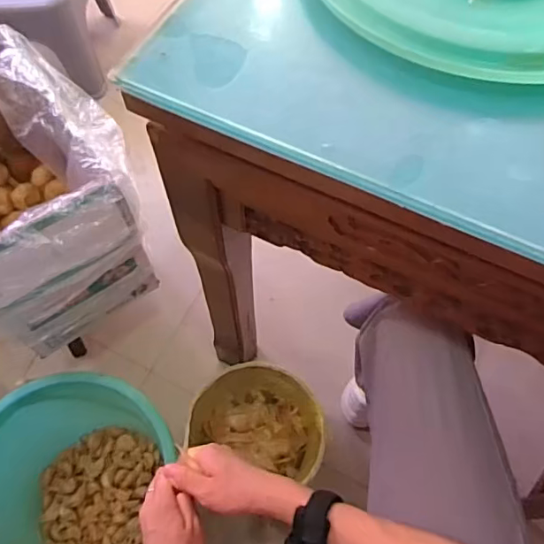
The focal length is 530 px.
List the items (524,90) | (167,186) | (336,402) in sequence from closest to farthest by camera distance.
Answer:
(524,90)
(167,186)
(336,402)

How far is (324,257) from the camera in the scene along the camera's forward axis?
0.548 meters

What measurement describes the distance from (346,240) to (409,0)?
217 millimetres

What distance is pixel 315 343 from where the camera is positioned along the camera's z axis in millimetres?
1128

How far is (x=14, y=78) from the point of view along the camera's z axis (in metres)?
0.771

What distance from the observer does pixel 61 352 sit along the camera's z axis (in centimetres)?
110.5

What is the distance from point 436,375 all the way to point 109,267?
485 millimetres

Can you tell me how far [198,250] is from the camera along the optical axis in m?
0.680

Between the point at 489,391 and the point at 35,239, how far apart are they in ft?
2.995

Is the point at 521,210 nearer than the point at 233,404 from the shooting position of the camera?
Yes

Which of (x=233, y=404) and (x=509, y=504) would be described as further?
(x=233, y=404)

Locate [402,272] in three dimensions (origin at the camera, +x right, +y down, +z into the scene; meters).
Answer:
(0.120, 0.000, 0.494)

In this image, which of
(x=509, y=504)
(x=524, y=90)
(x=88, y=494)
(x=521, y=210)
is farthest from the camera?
(x=88, y=494)

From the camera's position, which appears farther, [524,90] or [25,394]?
[25,394]

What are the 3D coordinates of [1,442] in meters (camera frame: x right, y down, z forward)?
(-0.415, 0.261, 0.811)

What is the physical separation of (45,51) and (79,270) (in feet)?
2.522

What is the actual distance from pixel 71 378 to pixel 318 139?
1.971 ft

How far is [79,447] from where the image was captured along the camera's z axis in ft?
3.197

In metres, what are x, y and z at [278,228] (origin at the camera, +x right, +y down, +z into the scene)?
(0.006, -0.045, 0.545)

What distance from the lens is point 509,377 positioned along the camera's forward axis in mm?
1107

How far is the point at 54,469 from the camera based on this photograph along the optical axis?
95.5 cm

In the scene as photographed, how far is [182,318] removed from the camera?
118.4 cm

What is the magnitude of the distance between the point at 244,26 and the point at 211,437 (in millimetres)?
673
